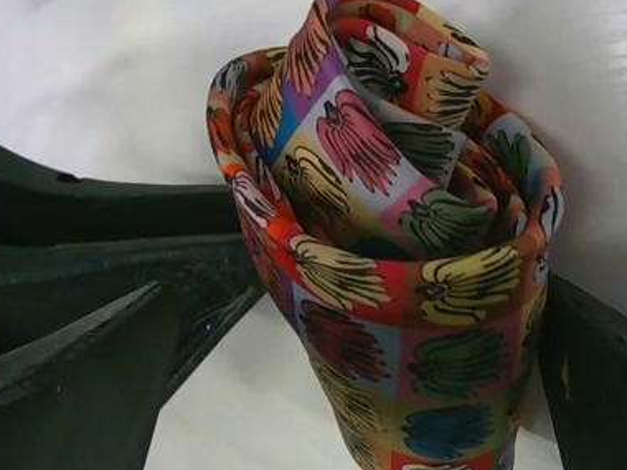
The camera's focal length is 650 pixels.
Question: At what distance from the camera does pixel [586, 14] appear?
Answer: 124 millimeters

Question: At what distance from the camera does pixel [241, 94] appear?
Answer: 145 millimeters

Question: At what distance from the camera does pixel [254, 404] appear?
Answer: 265 millimeters

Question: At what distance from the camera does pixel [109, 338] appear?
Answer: 116 millimeters

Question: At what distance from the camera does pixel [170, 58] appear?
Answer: 267 millimeters

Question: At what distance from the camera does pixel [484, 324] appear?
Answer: 110 millimeters

